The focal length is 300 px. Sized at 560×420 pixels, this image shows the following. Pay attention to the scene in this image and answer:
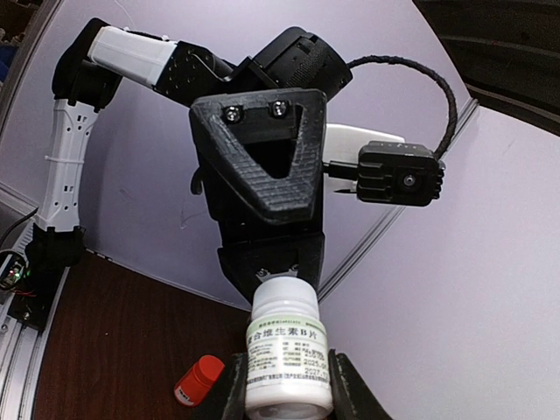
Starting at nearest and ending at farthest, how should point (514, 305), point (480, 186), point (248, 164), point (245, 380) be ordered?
point (245, 380), point (248, 164), point (514, 305), point (480, 186)

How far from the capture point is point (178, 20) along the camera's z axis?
0.467 meters

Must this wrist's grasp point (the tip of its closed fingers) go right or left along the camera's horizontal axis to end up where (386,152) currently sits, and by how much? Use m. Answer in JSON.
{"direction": "right", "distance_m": 0.057}

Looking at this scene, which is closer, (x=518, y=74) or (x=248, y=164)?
(x=248, y=164)

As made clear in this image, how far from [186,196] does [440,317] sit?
26.89 inches

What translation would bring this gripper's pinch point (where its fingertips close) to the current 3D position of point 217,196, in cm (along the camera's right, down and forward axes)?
(-4.0, -6.1, 7.3)

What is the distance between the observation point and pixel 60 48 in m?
0.407

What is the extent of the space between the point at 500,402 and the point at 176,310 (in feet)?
2.495

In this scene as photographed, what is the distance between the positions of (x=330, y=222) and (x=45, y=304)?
2.355 ft

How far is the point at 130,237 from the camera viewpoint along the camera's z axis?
0.656 metres

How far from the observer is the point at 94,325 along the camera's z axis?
434 mm

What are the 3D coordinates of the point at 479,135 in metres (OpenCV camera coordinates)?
(0.590, -0.219, 0.745)

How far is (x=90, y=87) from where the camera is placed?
0.331 m

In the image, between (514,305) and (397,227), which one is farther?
(397,227)

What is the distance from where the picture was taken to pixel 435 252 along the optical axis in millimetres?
731

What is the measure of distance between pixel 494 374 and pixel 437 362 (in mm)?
148

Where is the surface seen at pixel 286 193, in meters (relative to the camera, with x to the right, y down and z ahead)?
(0.001, -0.004, 0.093)

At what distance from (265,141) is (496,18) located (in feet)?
10.815

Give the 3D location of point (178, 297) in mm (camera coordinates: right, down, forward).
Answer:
(-256, 217, 670)

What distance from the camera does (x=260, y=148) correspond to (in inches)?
5.49

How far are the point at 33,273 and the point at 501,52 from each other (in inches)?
148.53

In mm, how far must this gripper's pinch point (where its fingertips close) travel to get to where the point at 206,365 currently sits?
397

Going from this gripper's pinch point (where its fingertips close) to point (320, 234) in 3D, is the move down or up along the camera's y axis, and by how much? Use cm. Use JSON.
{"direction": "up", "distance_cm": 3.8}

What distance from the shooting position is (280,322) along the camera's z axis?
0.090m

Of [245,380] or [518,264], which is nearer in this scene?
[245,380]

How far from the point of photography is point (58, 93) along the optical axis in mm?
313

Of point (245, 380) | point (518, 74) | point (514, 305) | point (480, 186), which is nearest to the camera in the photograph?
point (245, 380)
